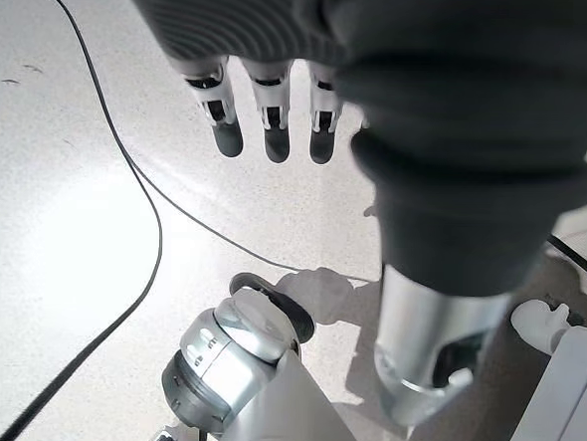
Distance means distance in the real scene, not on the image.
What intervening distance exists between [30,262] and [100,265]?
4.96 inches

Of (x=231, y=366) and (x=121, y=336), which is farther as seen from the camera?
(x=121, y=336)

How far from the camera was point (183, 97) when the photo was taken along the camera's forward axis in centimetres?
65.0

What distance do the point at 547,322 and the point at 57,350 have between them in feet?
3.182

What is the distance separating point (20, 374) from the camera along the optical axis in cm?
55.0

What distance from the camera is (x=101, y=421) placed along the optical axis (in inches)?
21.58

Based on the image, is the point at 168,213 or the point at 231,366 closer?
the point at 231,366

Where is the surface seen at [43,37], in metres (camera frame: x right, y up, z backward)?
(-0.491, 0.357, -0.636)

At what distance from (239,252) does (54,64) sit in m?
0.514

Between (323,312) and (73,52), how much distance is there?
0.725m

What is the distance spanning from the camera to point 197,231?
0.618m

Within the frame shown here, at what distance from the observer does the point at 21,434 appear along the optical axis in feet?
1.767

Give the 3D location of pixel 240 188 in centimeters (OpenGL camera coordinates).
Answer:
(-11.1, 6.6, -64.8)

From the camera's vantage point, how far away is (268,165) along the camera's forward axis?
66.7cm

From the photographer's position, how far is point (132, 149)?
627 mm

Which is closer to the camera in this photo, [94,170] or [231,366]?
[231,366]

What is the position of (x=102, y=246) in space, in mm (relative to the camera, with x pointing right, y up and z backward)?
(-364, -51, -592)

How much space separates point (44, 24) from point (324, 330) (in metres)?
0.834

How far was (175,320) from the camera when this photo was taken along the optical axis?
58.5 cm

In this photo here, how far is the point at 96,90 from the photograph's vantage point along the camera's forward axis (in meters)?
0.632

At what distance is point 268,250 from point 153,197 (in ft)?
0.818
